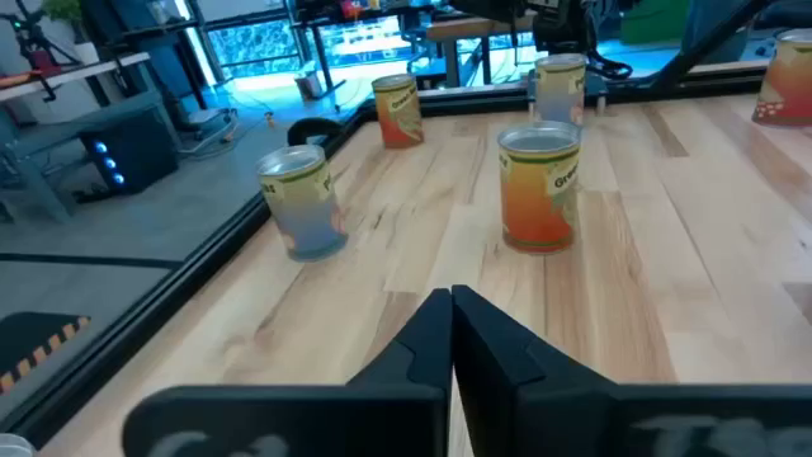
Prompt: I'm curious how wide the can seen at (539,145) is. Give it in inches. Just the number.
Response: 2.3

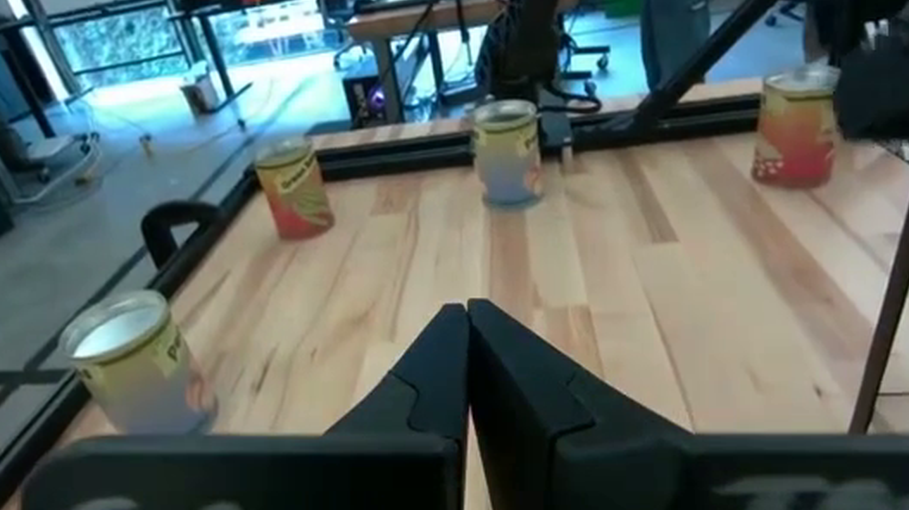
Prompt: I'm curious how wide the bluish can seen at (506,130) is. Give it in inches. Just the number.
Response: 2.6

